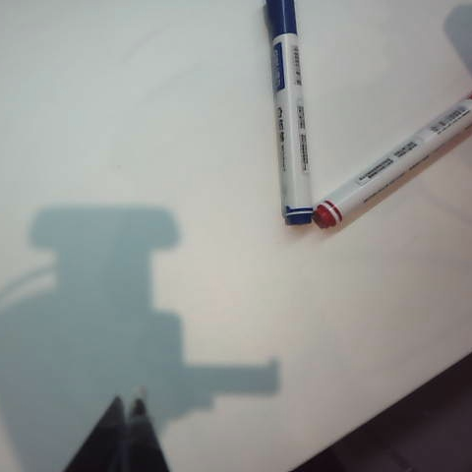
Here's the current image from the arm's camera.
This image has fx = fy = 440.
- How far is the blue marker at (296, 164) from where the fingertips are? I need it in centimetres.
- 20.4 centimetres
